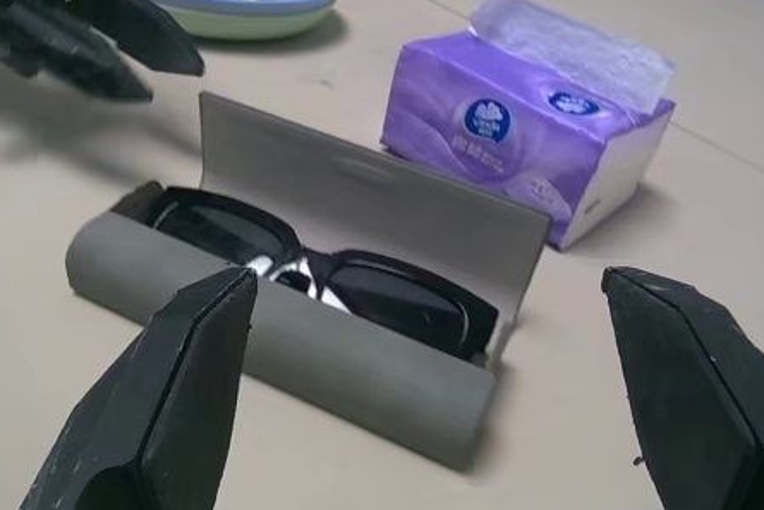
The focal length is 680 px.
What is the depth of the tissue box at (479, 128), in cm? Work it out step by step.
Physical size ≈ 13.9 cm
Endpoints: (391, 98), (638, 182)
Apparent size = √((638 - 391)² + (182 - 98)²) = 261 px
Distance = focal length · physical size / apparent size = 680 · 13.9 / 261 = 36.2 cm
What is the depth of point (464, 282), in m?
0.282
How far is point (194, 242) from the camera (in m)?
0.252
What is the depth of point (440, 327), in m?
0.234
